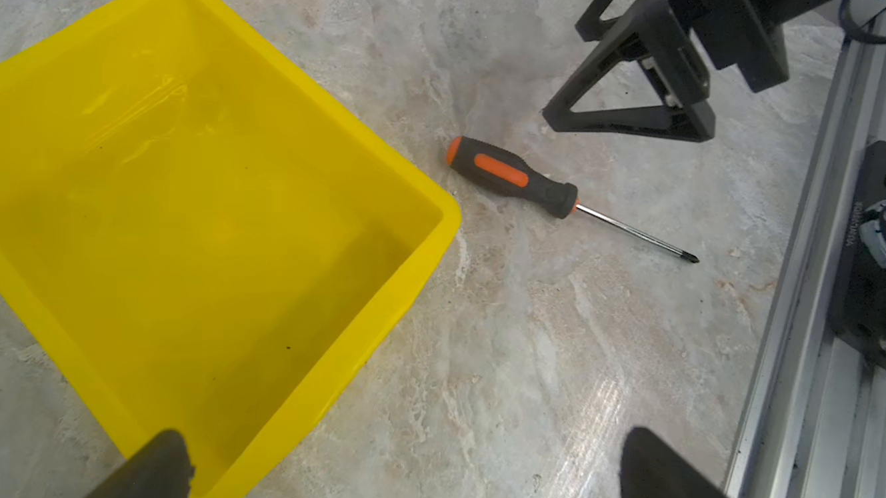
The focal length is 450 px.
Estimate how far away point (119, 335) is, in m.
0.259
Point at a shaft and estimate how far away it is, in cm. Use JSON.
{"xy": [582, 209], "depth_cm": 34.1}
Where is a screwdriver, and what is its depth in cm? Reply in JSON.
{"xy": [489, 164], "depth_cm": 31.4}
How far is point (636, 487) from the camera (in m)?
0.088
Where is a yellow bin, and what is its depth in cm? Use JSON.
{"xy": [209, 239], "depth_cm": 28.9}
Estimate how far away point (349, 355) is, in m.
0.206
